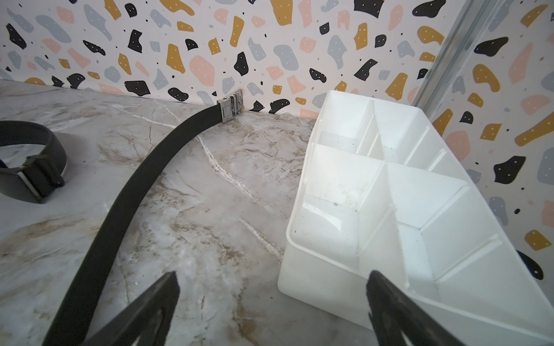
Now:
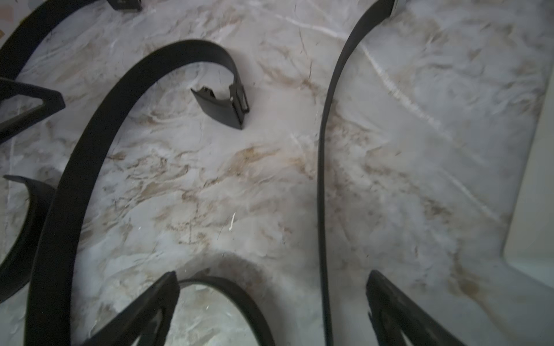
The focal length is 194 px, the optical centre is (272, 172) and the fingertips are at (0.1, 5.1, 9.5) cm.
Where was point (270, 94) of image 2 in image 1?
[98, 169]
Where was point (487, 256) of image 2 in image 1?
[266, 289]
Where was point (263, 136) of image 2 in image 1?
[69, 208]
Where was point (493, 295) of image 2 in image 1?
[267, 329]
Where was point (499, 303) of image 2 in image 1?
[271, 336]
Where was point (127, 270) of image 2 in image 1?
out of view
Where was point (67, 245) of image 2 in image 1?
out of view
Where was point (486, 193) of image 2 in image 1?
[271, 233]
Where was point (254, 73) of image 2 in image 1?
[88, 153]
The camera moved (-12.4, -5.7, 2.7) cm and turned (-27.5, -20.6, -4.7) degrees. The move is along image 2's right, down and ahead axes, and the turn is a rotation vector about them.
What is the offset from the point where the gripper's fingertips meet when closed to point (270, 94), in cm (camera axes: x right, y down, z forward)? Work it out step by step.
In image 1: (98, 169)
Lens distortion: small
Corrected for the turn = (98, 169) rotated by (27.5, 20.6, 4.7) degrees = (188, 68)
Disparity in x = 188 - 270 = -82 px
Pixels from centre = 188 - 272 = -84 px
Depth = (focal length * move right - pixels from centre * move ahead) / disparity = (194 * (-12.4) - (-84) * 2.7) / (-82) = (-2405.6 - (-226.8)) / (-82) = -2178.8 / (-82) = 26.6 cm
Right of the camera ≈ -0.4 cm
Down from the camera ≈ -10.0 cm
Offset = (right, down, depth) - fingertips = (-0.4, -10.0, 26.6) - (0.1, 5.1, 9.5) = (-0.5, -15.1, 17.1) cm
Would the fingertips close on that exact spot? no
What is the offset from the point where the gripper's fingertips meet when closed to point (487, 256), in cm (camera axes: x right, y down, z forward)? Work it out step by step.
In image 1: (266, 289)
Lens distortion: small
Corrected for the turn = (266, 289) rotated by (27.5, 20.6, 4.7) degrees = (330, 188)
Disparity in x = 330 - 487 = -157 px
Pixels from centre = 330 - 272 = 58 px
Depth = (focal length * move right - pixels from centre * move ahead) / disparity = (194 * (-12.4) - 58 * 2.7) / (-157) = (-2405.6 - 156.6) / (-157) = -2562.2 / (-157) = 16.3 cm
Right of the camera ≈ 18.2 cm
Down from the camera ≈ 6.7 cm
Offset = (right, down, depth) - fingertips = (18.2, 6.7, 16.3) - (0.1, 5.1, 9.5) = (18.1, 1.6, 6.8) cm
Would the fingertips close on that exact spot? no
